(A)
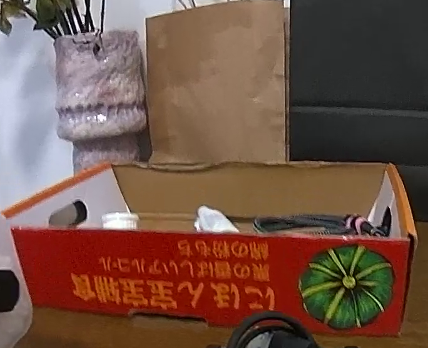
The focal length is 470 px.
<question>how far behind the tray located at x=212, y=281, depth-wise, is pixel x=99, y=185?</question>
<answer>Roughly 23.1 centimeters farther from the camera.</answer>
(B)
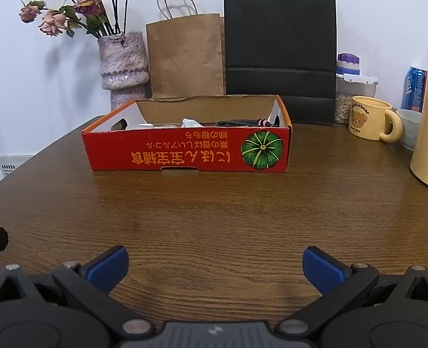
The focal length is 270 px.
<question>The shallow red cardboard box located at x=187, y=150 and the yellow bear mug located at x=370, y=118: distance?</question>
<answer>Approximately 38.9 centimeters.</answer>
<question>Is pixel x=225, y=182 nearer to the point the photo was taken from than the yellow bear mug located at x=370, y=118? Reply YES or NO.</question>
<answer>YES.</answer>
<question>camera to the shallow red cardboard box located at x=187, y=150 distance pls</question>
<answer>About 39.4 centimeters.</answer>
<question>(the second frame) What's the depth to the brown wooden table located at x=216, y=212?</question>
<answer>It's 31.6 centimeters away.</answer>
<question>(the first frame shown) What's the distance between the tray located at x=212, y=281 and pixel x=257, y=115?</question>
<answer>My estimate is 33.5 centimeters.</answer>
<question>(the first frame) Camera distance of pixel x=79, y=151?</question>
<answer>Looks like 66.2 centimeters.</answer>
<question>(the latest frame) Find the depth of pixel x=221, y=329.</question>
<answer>5.4 centimeters from the camera.</answer>
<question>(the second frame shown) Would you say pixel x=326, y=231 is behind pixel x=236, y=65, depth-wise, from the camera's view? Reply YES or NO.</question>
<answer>NO.</answer>
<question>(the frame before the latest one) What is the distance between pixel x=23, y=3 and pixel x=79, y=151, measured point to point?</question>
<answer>The distance is about 24.6 centimeters.</answer>
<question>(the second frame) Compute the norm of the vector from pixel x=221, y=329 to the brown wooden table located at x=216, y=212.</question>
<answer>Roughly 26.3 centimeters.</answer>
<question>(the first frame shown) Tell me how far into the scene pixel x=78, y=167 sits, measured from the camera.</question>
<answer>The depth is 67.1 centimeters.</answer>
